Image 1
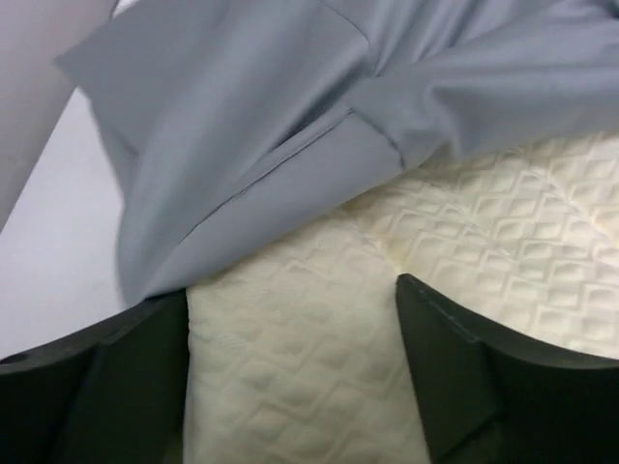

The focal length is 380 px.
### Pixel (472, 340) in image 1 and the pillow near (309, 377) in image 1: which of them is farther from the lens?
the pillow near (309, 377) in image 1

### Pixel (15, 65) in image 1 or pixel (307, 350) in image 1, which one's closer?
pixel (307, 350) in image 1

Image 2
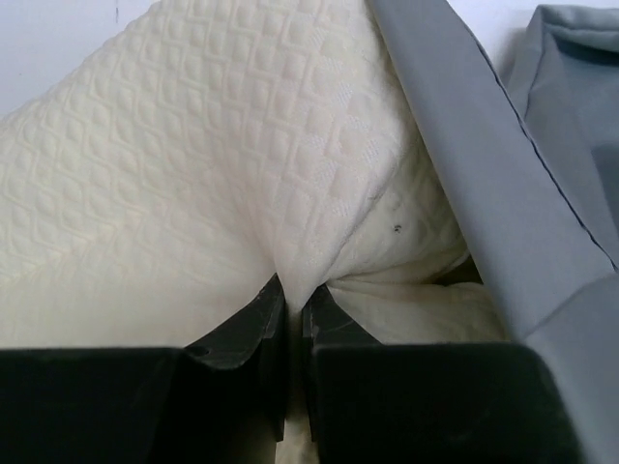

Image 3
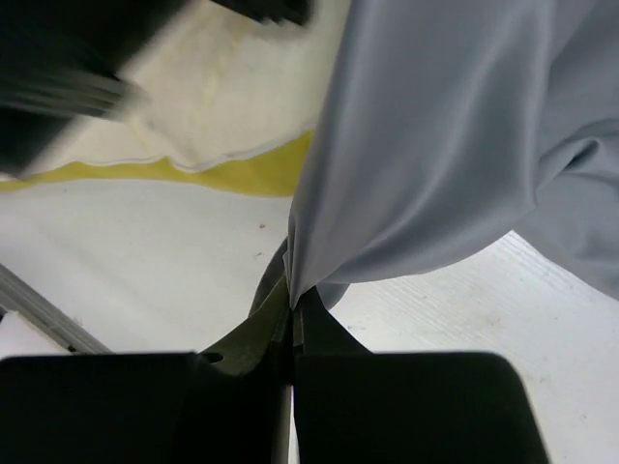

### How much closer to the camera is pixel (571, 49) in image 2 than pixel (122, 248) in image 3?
9.2 cm

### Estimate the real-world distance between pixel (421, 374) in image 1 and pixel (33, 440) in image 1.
roughly 9.8 cm

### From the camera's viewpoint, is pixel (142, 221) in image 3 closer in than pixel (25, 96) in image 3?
no

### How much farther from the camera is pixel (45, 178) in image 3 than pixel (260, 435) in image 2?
32.7 cm

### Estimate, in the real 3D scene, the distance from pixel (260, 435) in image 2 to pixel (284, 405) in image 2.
roughly 3.7 cm

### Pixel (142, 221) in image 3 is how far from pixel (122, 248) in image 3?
roughly 3.7 cm

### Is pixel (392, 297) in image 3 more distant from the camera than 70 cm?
no

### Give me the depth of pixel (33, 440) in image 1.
roughly 6.1 cm

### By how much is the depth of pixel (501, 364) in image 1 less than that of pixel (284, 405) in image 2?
3.7 cm

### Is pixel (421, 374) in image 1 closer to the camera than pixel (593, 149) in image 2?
yes

